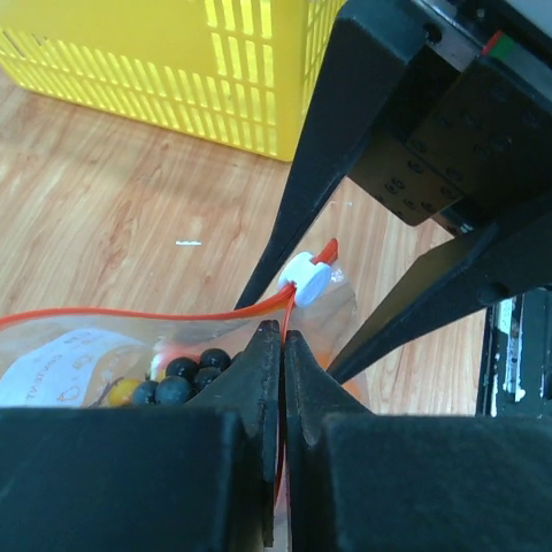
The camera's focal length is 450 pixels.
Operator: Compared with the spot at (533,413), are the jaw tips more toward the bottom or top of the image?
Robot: top
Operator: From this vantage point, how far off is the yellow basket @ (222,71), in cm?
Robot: 38.7 cm
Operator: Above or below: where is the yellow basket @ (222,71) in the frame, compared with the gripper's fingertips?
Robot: above
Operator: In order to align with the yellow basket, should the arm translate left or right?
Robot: left
